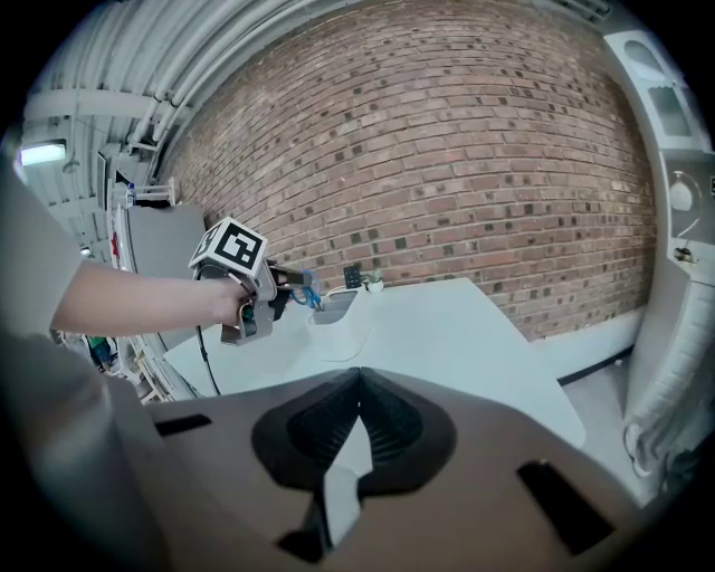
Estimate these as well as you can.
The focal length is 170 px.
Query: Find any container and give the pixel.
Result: [339, 324]
